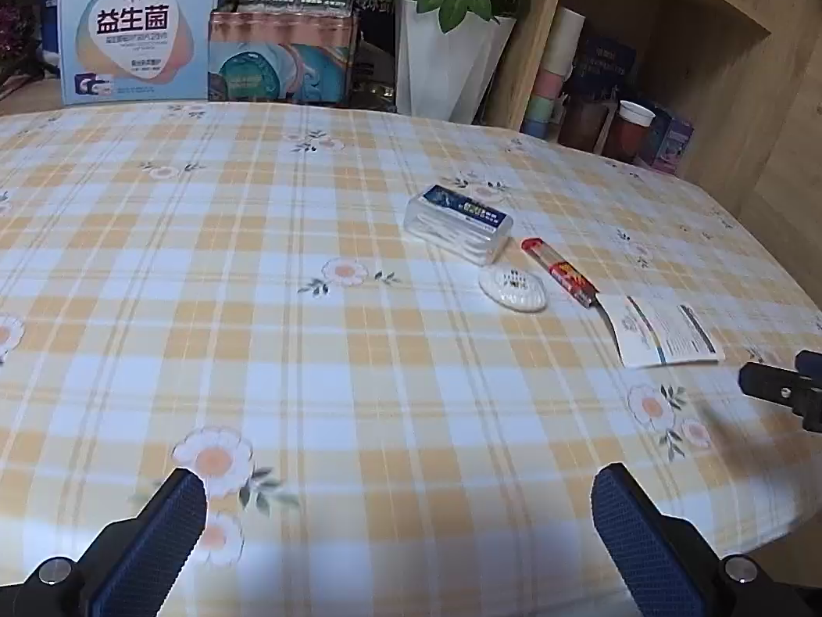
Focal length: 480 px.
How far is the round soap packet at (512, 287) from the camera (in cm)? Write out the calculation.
Real size ≈ 5.2 cm
Opposite edges: (479, 274), (546, 301)
Size in pixels = √((546 - 479)² + (301 - 274)²) = 72 px
Depth = focal length × real size / size in pixels = 480 × 5.2 / 72 = 34.7 cm
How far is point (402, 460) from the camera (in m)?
0.23
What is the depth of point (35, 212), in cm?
31.9
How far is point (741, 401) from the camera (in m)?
0.31
